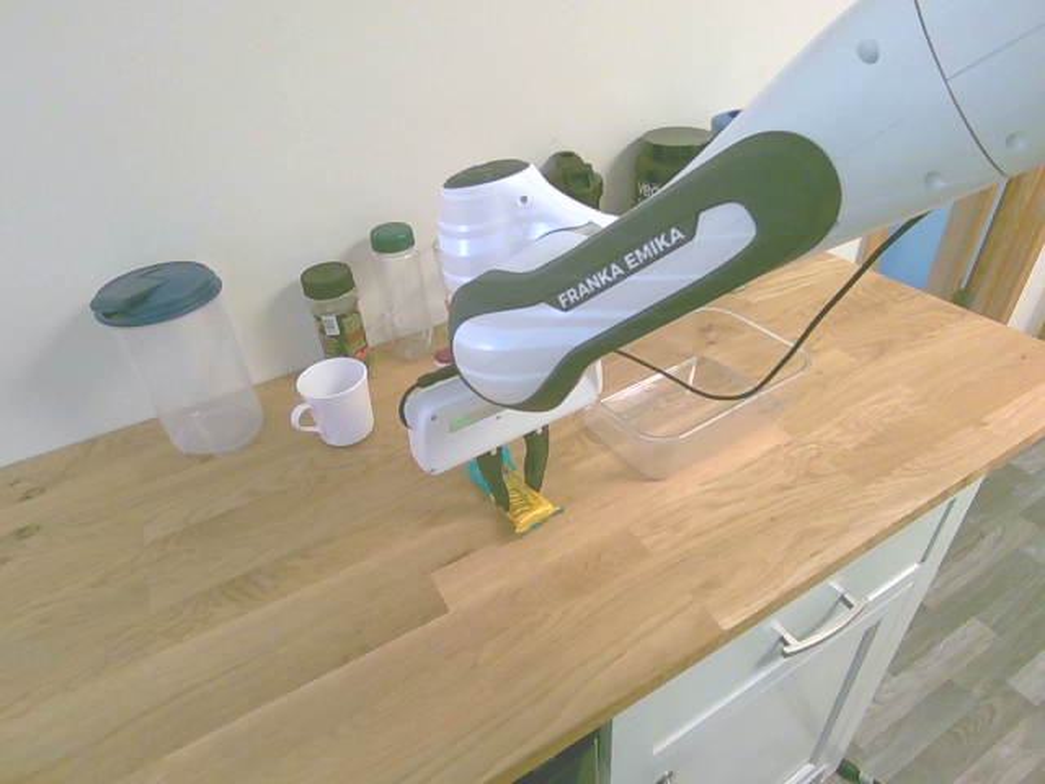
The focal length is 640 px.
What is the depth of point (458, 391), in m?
0.558
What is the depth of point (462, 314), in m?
0.403
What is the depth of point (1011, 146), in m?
0.267
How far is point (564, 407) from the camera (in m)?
0.631
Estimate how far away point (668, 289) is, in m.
0.331
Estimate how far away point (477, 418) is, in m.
0.581
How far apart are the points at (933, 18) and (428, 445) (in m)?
0.439
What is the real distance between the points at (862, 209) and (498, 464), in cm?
41.3
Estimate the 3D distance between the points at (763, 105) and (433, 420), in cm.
35.3
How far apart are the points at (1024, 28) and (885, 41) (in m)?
0.048
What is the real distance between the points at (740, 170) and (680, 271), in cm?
5.5
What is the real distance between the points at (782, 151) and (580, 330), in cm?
13.7
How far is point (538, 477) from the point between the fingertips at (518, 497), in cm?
3.5
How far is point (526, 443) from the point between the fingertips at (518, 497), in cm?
6.6
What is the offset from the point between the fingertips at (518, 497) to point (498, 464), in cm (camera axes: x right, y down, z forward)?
-1.9, -4.1, -5.6
